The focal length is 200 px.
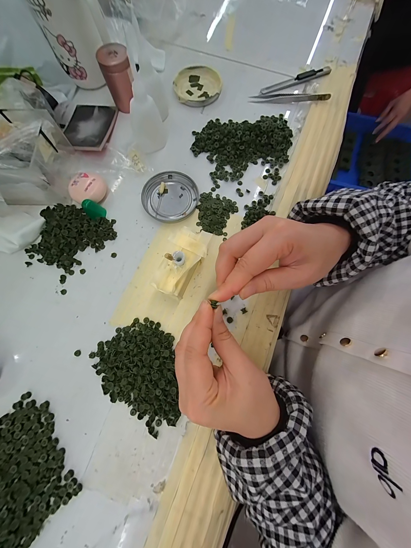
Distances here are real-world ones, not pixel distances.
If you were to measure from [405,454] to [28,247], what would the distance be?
0.435 meters

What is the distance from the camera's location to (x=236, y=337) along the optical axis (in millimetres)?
245

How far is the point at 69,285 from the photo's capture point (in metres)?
0.261

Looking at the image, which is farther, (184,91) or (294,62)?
(294,62)

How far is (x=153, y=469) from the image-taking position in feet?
0.695

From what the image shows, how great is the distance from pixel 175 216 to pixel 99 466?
307 millimetres

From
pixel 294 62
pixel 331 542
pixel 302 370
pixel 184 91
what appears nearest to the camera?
pixel 331 542

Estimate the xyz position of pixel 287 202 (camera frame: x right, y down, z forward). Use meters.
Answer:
(0.118, -0.103, 0.286)

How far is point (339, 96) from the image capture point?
1.099 feet

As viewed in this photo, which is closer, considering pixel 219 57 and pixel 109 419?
pixel 109 419

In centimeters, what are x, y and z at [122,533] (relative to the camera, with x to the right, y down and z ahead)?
(-8.4, 26.2, 20.0)

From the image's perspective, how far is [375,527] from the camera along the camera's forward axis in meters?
0.139

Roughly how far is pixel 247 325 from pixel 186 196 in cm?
20.0

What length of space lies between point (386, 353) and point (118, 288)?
295mm

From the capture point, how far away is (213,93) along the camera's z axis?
0.332 m

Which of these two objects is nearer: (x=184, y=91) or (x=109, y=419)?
(x=109, y=419)

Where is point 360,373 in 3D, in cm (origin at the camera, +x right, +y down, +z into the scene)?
(14.9, 9.6, 19.1)

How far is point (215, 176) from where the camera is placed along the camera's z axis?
29.7 cm

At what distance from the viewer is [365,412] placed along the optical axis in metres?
0.170

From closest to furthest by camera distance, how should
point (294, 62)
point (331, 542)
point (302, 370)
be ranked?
point (331, 542), point (302, 370), point (294, 62)

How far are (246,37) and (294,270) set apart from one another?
0.672 metres

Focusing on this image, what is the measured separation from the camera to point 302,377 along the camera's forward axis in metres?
0.281

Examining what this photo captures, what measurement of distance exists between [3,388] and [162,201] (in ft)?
0.986
